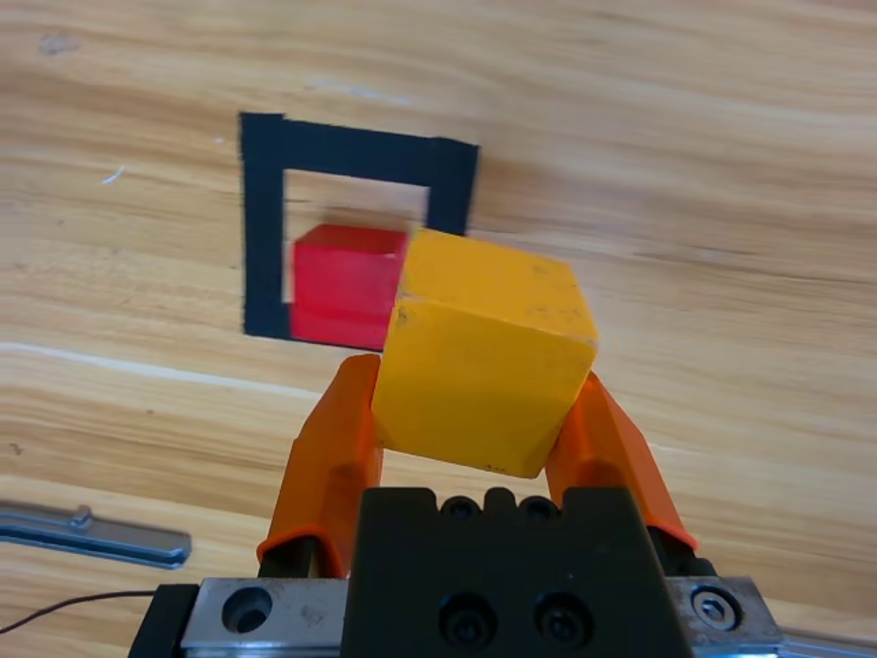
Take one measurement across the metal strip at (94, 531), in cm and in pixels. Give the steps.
True span: about 2.2 cm
Opposite edges: (90, 556), (97, 517)
Apparent span = sqrt((97 - 90)^2 + (556 - 517)^2) = 40 px
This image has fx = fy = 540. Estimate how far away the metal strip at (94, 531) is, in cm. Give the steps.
Depth = focal length * true span / apparent span = 540 * 2.2 / 40 = 29.7 cm
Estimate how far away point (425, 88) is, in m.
0.214
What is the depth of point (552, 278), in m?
0.127
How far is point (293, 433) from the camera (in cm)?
28.9
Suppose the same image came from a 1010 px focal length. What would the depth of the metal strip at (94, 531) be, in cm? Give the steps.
Depth = focal length * true span / apparent span = 1010 * 2.2 / 40 = 55.5 cm
